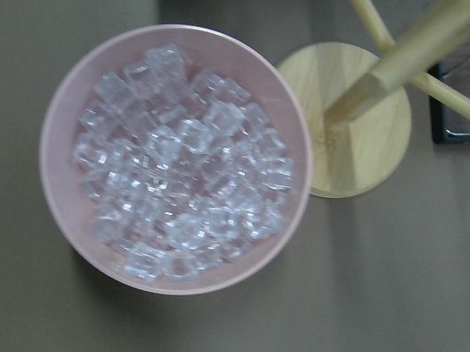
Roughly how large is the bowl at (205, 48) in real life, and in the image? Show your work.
Physical size ≈ 19.9 cm
Opposite edges: (39, 159), (311, 159)
Size in pixels = 311 − 39 = 272 px
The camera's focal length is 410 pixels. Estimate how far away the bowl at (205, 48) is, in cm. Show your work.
Distance = focal length × physical size / size in pixels = 410 × 19.9 / 272 = 30.0 cm
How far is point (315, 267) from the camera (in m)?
0.40
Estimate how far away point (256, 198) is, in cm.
33.6
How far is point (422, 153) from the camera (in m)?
0.41
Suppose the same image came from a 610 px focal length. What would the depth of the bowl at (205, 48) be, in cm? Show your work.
Distance = focal length × physical size / size in pixels = 610 × 19.9 / 272 = 44.6 cm
